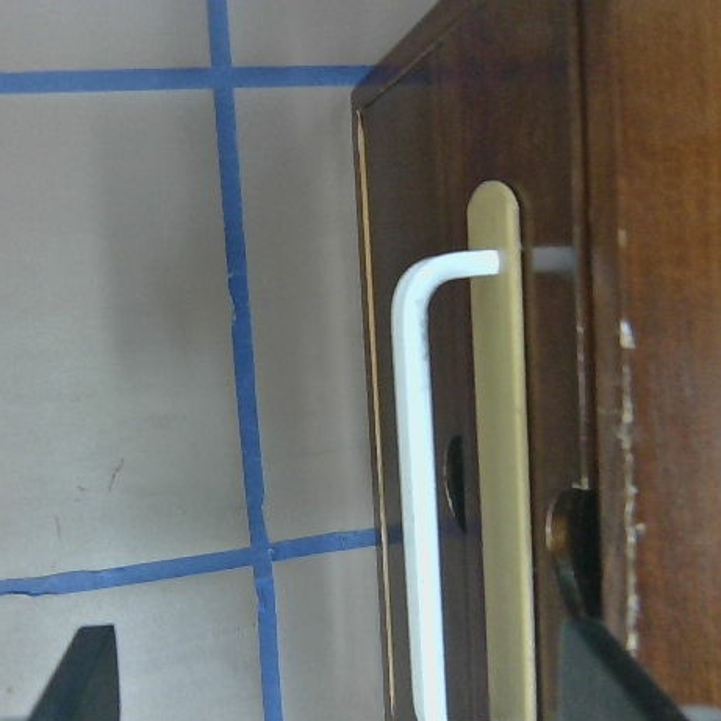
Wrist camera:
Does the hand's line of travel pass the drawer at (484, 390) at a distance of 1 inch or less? Nope
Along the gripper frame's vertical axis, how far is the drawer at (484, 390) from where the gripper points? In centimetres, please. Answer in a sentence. The up/down move of the end effector in its own frame that lines it up with the drawer at (484, 390) is 4.4 centimetres up.
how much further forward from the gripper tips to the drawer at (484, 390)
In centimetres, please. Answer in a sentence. Moving straight along its axis, the tool tip reaches the level of the drawer at (484, 390) after 8.9 centimetres.
